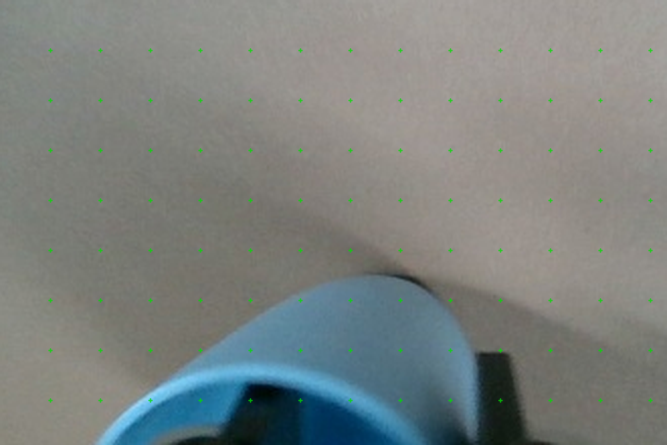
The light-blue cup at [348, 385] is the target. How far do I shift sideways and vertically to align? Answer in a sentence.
The in-plane displacement between the gripper axis and the light-blue cup at [348, 385] amounts to 0.5 cm left and 1.9 cm up.
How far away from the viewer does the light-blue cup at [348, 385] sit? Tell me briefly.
The light-blue cup at [348, 385] sits 14.0 cm from the camera.
